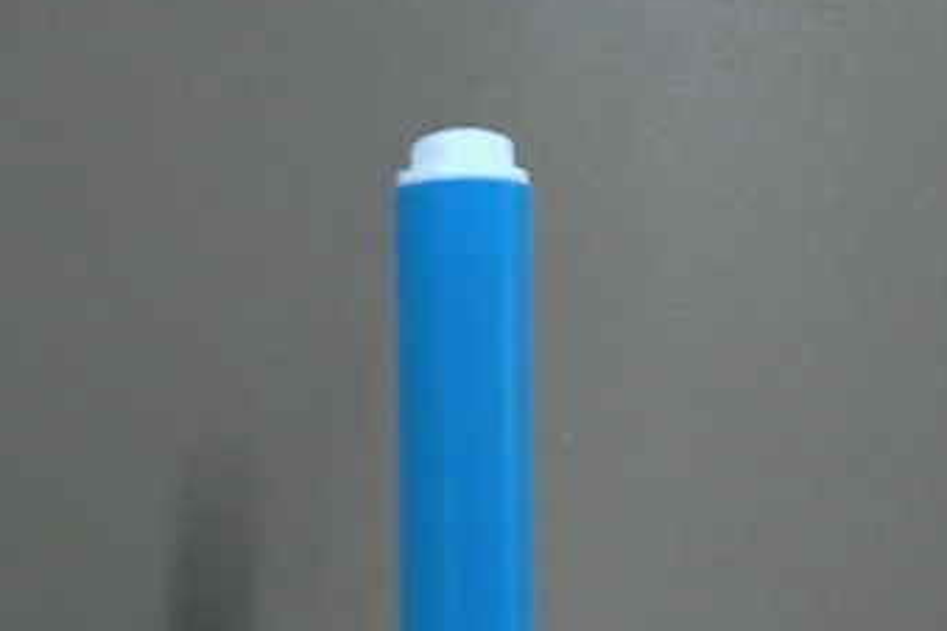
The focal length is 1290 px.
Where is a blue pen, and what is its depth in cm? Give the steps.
Position in the image: (462, 191)
Edges: (403, 538), (531, 536)
Span in pixels = √((531 − 403)² + (538 − 536)²) = 128 px
Real span ≈ 1.4 cm
Distance from the camera = focal length × real span / span in pixels = 1290 × 1.4 / 128 = 14.1 cm
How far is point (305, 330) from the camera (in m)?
0.258
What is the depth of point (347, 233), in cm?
26.0
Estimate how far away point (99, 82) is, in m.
0.264
